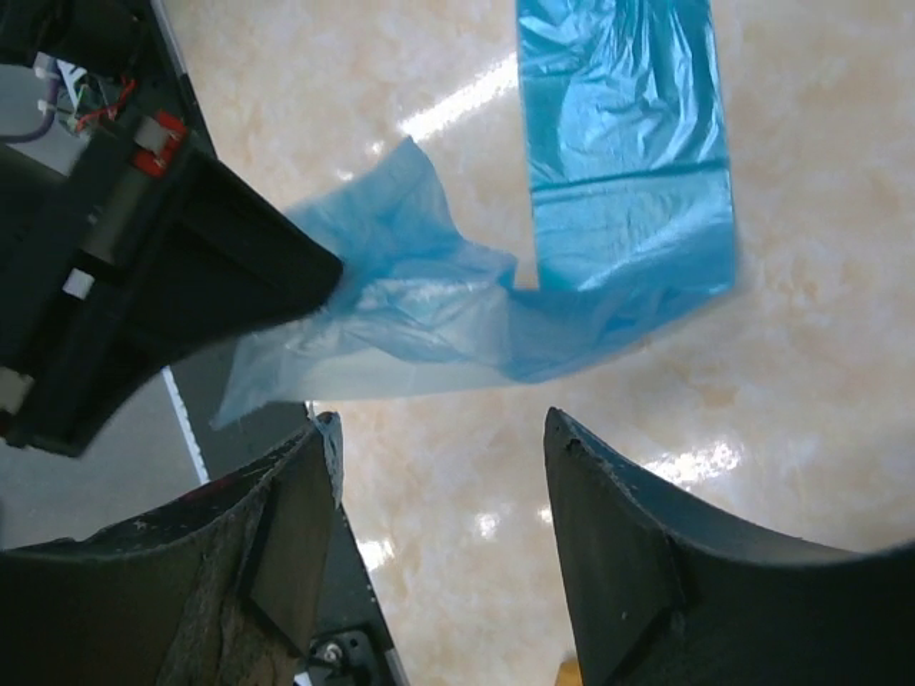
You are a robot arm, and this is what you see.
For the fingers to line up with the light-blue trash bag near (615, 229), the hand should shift 10.0 cm right.
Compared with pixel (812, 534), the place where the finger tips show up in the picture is higher.
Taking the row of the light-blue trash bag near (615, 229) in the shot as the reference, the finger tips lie below it.
